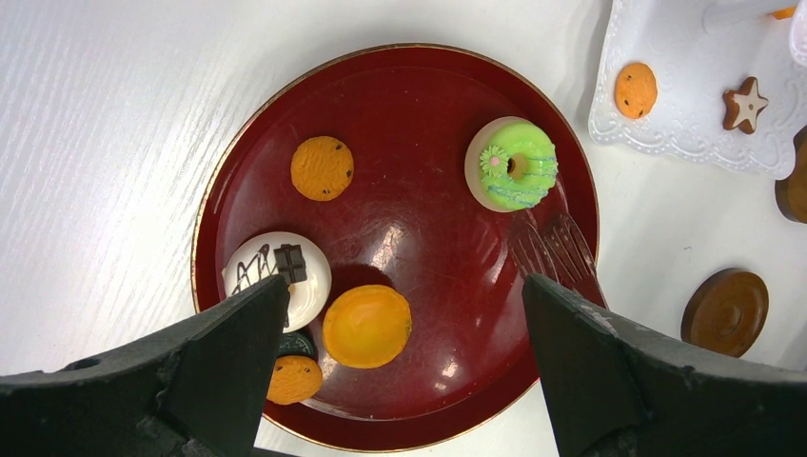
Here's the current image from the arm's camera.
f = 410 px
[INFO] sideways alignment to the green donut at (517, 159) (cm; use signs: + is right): +8
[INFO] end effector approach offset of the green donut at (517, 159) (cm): 14
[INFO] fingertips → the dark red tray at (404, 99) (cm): 17
